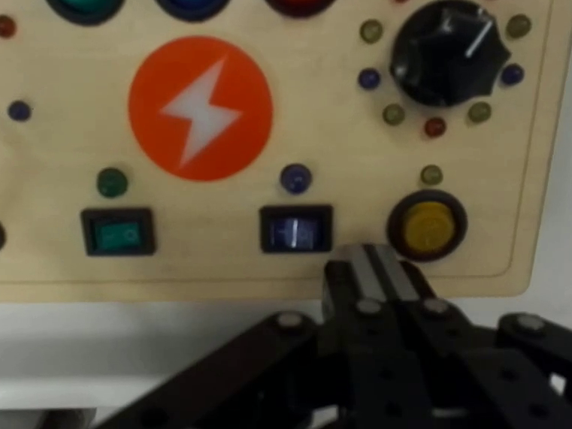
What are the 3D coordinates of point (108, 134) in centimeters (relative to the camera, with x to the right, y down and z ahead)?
(-4.9, -2.2, 15.2)

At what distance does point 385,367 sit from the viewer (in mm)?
100

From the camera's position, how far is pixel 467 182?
155mm

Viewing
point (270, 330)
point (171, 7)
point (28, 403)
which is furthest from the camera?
point (28, 403)

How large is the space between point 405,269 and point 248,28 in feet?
0.255

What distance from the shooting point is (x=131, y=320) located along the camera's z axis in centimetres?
20.4

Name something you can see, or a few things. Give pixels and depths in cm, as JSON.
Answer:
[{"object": "board", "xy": [204, 269], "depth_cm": 16.7}, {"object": "black dial", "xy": [448, 53], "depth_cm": 13.2}, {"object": "blue rocker switch", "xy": [297, 230], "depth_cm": 16.0}, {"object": "yellow button", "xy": [427, 226], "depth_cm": 15.6}, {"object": "green rocker switch", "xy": [118, 234], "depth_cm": 16.0}]

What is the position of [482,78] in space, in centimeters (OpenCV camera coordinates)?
(4.7, -3.2, 13.4)

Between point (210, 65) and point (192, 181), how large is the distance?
3.3 cm

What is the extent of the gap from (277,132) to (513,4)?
0.066m

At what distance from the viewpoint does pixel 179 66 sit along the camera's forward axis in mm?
145

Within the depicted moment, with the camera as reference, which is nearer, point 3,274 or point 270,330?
point 270,330

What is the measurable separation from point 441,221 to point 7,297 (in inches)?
5.33

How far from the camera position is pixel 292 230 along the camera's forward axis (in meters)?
0.160

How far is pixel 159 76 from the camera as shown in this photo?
0.146 meters

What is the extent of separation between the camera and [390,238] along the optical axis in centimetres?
16.0

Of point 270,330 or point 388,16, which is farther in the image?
point 388,16

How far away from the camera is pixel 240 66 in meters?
0.144
